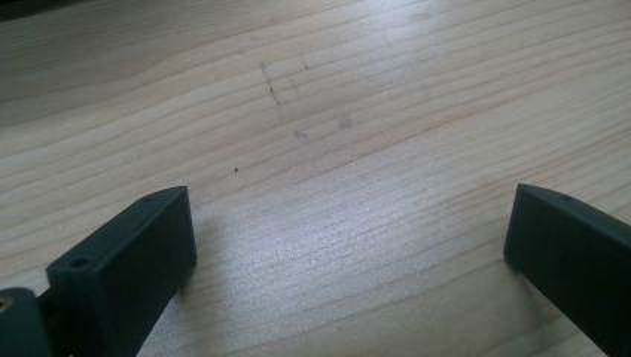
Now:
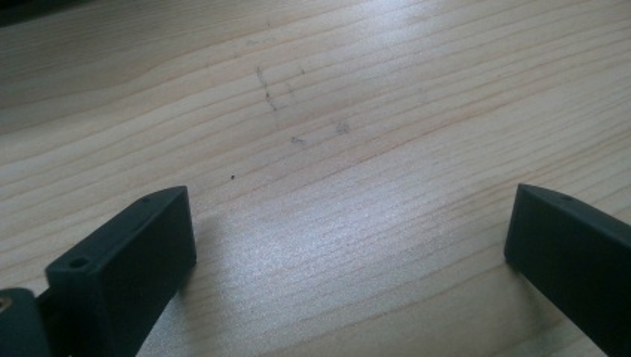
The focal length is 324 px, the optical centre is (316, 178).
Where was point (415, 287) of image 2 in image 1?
[415, 280]
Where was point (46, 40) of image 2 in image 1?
[55, 34]
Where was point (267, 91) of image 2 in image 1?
[271, 86]
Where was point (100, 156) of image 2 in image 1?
[106, 148]
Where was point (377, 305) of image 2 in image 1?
[377, 297]
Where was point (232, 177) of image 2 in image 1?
[236, 170]
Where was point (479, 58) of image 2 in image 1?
[482, 56]
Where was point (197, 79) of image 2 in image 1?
[202, 73]
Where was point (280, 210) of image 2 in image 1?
[282, 203]
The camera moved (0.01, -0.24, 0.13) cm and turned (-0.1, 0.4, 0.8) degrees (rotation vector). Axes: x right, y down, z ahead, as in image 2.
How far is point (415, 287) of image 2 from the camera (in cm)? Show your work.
Same point in image 1: (415, 280)
Lens distortion: small
Without the rotation = (415, 280) rotated by (0.1, -0.4, -0.8) degrees = (414, 278)
Parallax in y = 278 - 287 = -9 px, too small to triangulate
Estimated depth: about 9.9 cm
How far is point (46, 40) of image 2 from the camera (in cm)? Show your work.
Same point in image 1: (55, 34)
Lens distortion: small
Without the rotation = (55, 34) rotated by (0.1, -0.4, -0.8) degrees = (49, 36)
Parallax in y = 36 - 40 = -4 px, too small to triangulate
Estimated depth: about 14.3 cm
